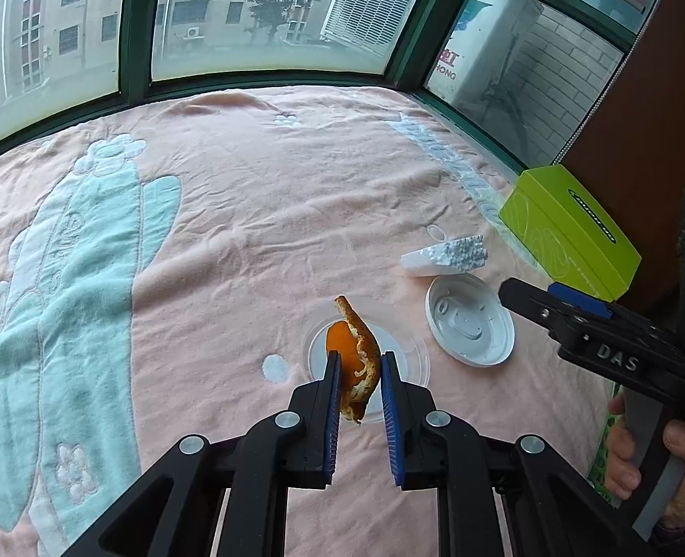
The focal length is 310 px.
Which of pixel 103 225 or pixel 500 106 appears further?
pixel 500 106

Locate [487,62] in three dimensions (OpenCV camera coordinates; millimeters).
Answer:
(445, -684, 727)

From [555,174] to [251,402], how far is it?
47.4 centimetres

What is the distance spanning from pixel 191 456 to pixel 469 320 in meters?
0.250

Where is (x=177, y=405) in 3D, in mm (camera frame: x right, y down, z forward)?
(-105, 80, 166)

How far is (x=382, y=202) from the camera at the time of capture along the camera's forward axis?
33.9 cm

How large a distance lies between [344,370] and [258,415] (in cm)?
9.6

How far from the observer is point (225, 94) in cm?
39.9

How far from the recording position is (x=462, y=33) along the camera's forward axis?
27.13 inches

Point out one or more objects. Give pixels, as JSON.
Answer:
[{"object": "clear round plastic lid", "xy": [409, 359]}]

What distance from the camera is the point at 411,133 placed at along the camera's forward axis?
0.502 metres

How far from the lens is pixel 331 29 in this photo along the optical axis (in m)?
0.494

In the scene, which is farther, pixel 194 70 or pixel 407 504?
pixel 194 70

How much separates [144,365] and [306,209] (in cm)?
20.3

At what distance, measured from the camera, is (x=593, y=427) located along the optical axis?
224 mm

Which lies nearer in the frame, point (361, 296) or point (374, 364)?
point (374, 364)

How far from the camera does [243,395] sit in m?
0.184

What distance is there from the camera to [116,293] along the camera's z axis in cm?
19.1
